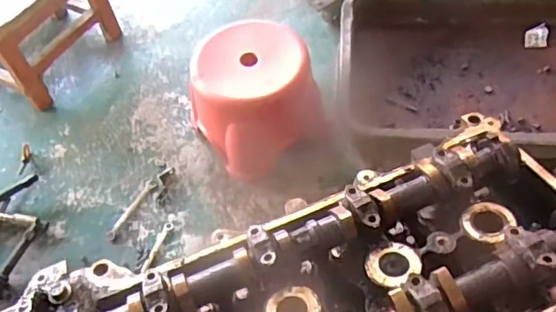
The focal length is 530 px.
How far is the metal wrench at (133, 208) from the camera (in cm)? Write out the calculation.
Edges: (154, 181), (108, 238)
Actual span parallel to the image plane ≈ 14.4 cm
Apparent span = √((154 − 108)² + (238 − 181)²) = 73 px
Depth = focal length × actual span / apparent span = 530 × 14.4 / 73 = 104.5 cm
